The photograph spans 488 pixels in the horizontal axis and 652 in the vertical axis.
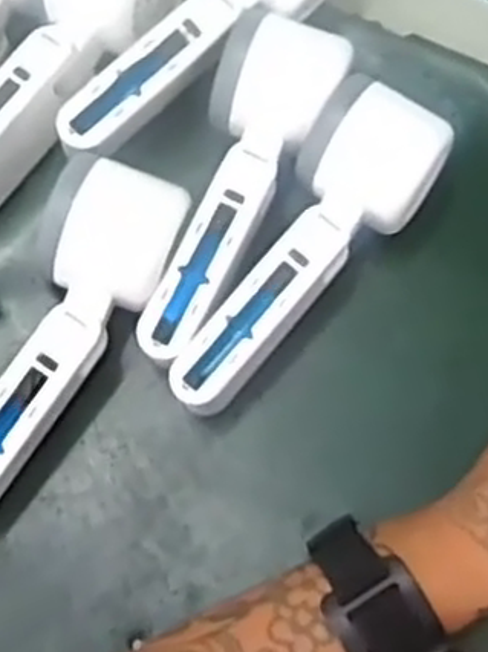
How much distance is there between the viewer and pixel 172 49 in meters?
0.468

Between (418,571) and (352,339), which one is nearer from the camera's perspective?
(418,571)

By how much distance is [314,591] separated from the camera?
1.296 feet

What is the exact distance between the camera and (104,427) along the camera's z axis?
0.475 meters

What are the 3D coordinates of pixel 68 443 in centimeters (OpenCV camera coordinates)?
(-7.7, 5.1, 47.1)

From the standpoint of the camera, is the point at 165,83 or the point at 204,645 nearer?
the point at 204,645

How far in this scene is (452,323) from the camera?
479 mm

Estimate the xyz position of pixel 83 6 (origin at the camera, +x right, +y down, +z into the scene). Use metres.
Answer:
(-0.074, -0.147, 0.478)

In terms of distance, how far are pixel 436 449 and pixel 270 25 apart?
0.666 feet

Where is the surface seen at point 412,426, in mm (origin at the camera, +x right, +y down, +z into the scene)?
(75, 44, 468)

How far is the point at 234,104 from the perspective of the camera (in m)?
0.466

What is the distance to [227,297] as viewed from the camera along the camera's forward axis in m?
0.446

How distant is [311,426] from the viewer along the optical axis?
47.0cm

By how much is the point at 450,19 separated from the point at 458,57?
0.091 feet

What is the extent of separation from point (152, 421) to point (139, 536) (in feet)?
0.162

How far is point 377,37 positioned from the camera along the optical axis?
50.7 cm

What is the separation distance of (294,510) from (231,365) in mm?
73

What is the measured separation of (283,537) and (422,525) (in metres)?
0.076

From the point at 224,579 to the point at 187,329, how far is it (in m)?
0.108

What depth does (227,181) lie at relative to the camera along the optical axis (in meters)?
0.454

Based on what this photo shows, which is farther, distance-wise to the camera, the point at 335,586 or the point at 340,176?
the point at 340,176
